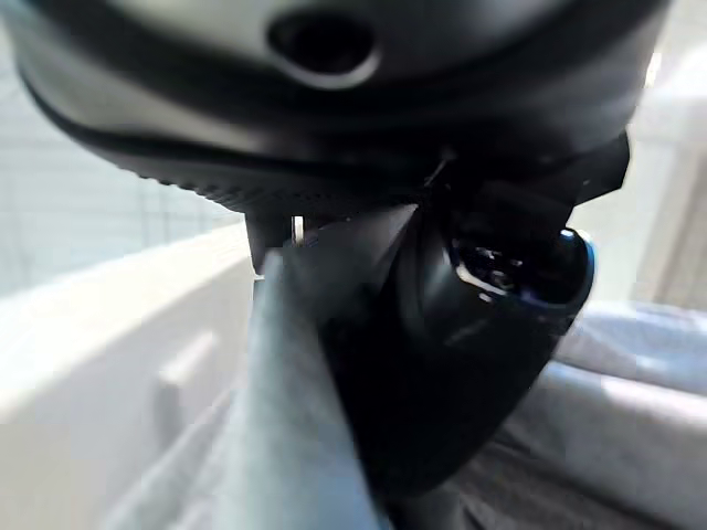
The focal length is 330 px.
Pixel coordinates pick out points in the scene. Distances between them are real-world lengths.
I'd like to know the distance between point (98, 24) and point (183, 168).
Close to 26 millimeters.
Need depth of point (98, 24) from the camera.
About 46 millimeters.
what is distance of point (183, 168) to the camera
68 millimeters from the camera.
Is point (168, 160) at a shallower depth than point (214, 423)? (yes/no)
yes
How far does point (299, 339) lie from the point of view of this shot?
It's 86 millimeters away.
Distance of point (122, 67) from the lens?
Around 51 millimeters.
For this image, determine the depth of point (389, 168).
Roughly 70 millimeters from the viewpoint.
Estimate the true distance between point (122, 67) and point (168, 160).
The distance is about 18 millimeters.
